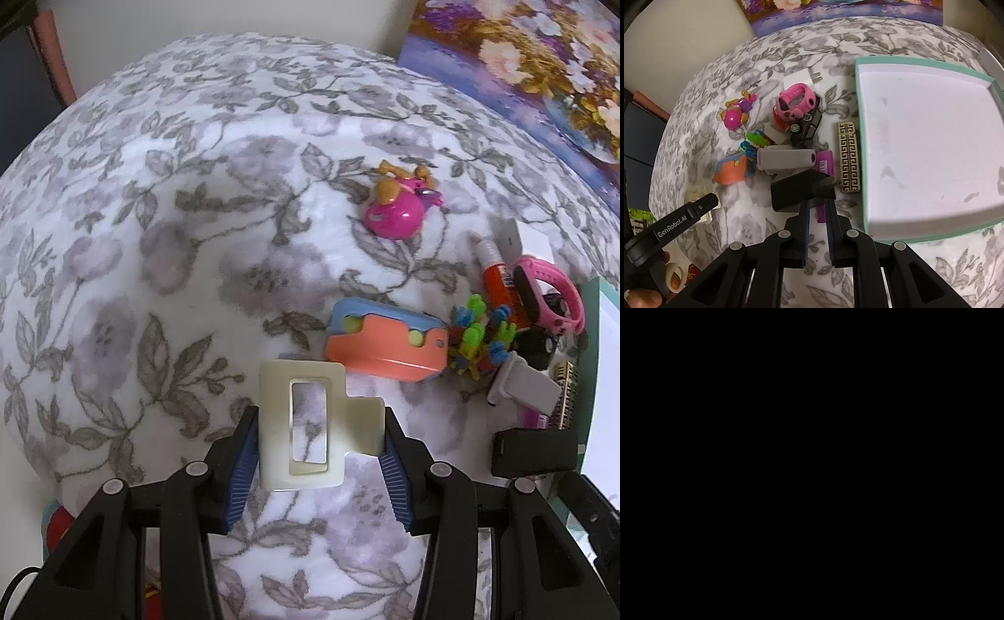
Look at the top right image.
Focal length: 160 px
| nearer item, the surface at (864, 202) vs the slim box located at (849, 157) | The surface at (864, 202). |
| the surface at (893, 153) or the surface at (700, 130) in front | The surface at (893, 153). |
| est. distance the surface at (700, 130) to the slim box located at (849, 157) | 349 mm. |
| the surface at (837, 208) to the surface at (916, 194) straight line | 88 mm. |
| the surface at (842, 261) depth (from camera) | 61 mm. |
